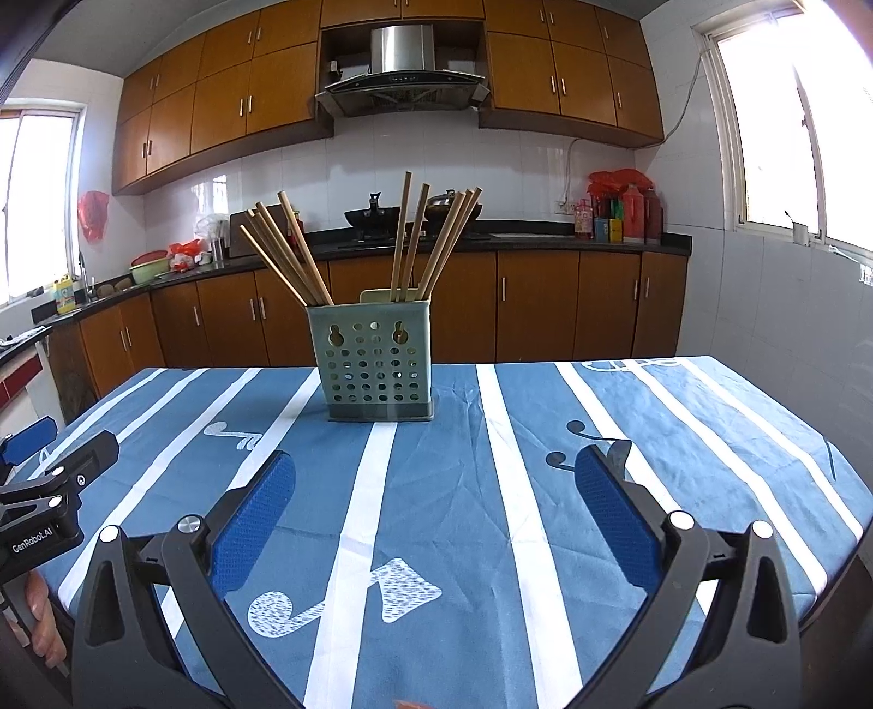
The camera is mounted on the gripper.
If the robot picked up the green perforated utensil holder at pixel 371,346, which way would it have to carry it in the image to reach the blue-and-white striped cloth at pixel 431,564, down or up? Format: JSON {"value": "down"}
In the robot's view, is the green perforated utensil holder at pixel 371,346 narrower than 20 cm? Format: JSON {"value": true}
what's the camera-frame offset from the green perforated utensil holder at pixel 371,346 to the chopstick at pixel 395,266 (left/right, up/down, forward/back)? Use cm. Positive means right and up and forward. Format: JSON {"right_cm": 3.1, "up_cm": 7.5, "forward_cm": -4.1}
To end up at the blue-and-white striped cloth at pixel 431,564, does the green perforated utensil holder at pixel 371,346 have to move farther from the camera or closer to it? Format: JSON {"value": "closer"}
